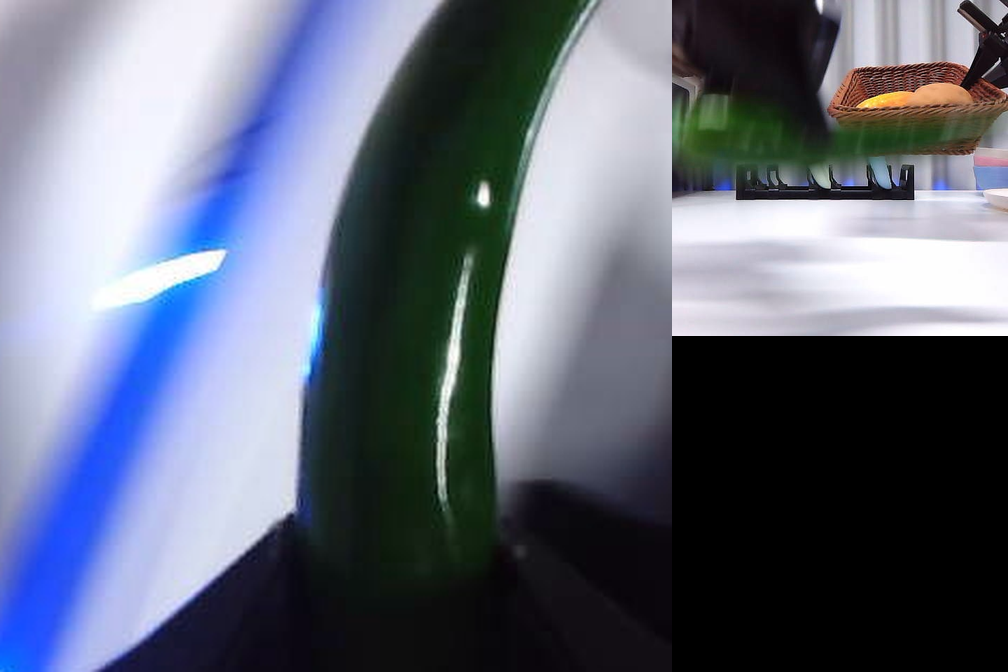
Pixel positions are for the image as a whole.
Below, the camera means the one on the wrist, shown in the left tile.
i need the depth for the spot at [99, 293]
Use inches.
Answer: approx. 8.0 in
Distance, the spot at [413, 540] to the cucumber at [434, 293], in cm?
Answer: approx. 2.4 cm
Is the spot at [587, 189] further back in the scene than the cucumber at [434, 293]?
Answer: yes
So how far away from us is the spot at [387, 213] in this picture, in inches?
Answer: approx. 3.9 in
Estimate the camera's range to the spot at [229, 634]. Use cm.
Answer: approx. 8.0 cm
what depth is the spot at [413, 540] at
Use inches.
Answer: approx. 3.7 in
